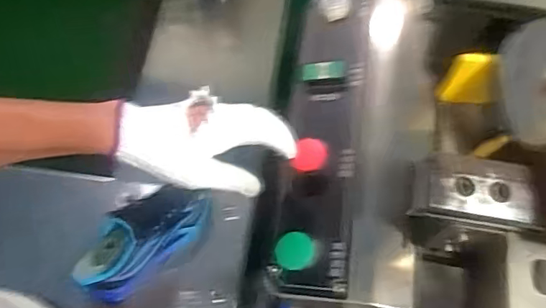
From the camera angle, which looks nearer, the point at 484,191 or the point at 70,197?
the point at 484,191

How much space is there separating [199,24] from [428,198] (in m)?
0.783

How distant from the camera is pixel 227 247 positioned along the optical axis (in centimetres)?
80.2

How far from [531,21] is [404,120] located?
0.624ft

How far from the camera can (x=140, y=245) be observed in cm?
73.0

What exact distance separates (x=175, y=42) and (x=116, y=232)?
519 millimetres

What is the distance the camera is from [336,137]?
0.597 m

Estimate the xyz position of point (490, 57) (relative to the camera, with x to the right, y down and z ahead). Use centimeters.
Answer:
(22.5, -9.9, 53.8)

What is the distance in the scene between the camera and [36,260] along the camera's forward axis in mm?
774

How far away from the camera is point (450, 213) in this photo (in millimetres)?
441

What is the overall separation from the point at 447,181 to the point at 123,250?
1.471ft

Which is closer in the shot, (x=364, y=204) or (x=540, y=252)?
(x=540, y=252)

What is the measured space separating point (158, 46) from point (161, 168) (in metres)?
0.668

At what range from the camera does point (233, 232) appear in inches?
32.01

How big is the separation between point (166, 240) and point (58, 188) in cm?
20.4

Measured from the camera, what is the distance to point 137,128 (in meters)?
0.472

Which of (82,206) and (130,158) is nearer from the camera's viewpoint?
(130,158)

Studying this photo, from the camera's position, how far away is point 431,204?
444 mm

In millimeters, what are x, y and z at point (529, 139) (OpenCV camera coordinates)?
(243, -14, 494)

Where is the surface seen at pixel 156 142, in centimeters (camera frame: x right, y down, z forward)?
(-10.6, -1.0, 47.1)

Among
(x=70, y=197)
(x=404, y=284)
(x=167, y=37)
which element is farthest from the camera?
(x=167, y=37)

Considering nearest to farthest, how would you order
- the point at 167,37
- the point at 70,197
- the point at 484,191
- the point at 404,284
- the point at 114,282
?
1. the point at 484,191
2. the point at 404,284
3. the point at 114,282
4. the point at 70,197
5. the point at 167,37

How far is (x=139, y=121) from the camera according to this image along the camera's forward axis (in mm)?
474
